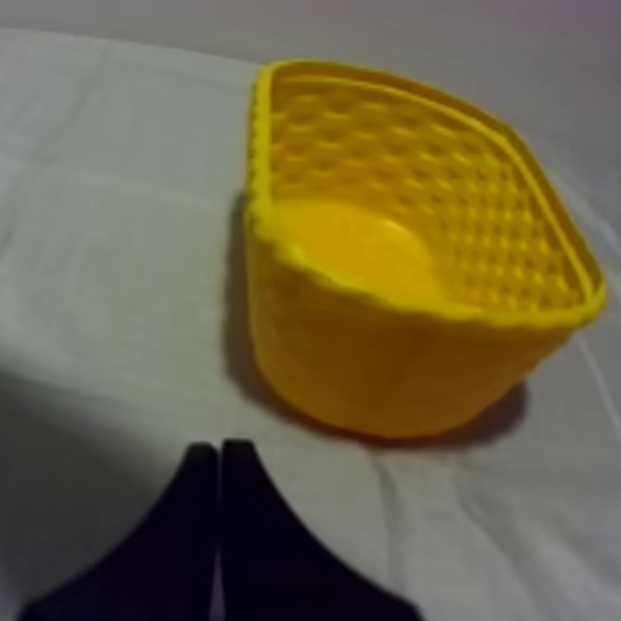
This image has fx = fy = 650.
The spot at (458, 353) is 8 cm above the work surface.
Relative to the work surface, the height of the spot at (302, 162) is 3 cm.
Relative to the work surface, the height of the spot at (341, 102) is 8 cm.
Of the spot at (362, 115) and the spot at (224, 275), the spot at (224, 275) is lower.
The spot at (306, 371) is 4 cm above the work surface.
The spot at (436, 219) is 2 cm above the work surface.
